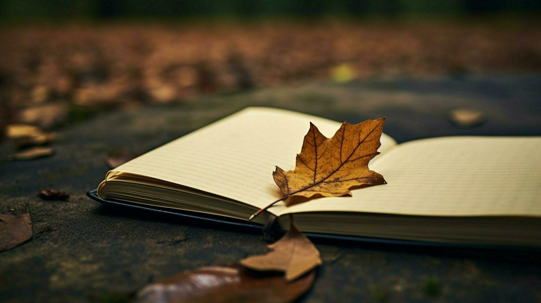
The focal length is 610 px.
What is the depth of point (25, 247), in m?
0.366
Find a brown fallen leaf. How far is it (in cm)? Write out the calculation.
Pixel: (332, 162)
Endpoints: (249, 218), (382, 130)
Size in the image = √((382 − 249)² + (218 − 130)²) = 159 px
Real size ≈ 10.3 cm
Distance = focal length × real size ÷ size in the image = 610 × 10.3 ÷ 159 = 39.5 cm
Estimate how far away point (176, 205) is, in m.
0.392
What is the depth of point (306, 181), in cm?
38.7
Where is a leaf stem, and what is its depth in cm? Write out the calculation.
Pixel: (267, 207)
Endpoints: (247, 219), (290, 194)
Size in the image = √((290 − 247)² + (219 − 194)²) = 50 px
Real size ≈ 2.9 cm
Distance = focal length × real size ÷ size in the image = 610 × 2.9 ÷ 50 = 35.4 cm
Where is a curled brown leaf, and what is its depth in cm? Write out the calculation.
Pixel: (287, 256)
Endpoints: (241, 264), (319, 251)
Size in the image = √((319 − 241)² + (264 − 251)²) = 79 px
Real size ≈ 4.4 cm
Distance = focal length × real size ÷ size in the image = 610 × 4.4 ÷ 79 = 34.0 cm
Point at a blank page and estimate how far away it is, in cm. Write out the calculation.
Pixel: (237, 155)
Endpoints: (107, 175), (391, 138)
Size in the image = √((391 − 107)² + (175 − 138)²) = 286 px
Real size ≈ 20.3 cm
Distance = focal length × real size ÷ size in the image = 610 × 20.3 ÷ 286 = 43.3 cm
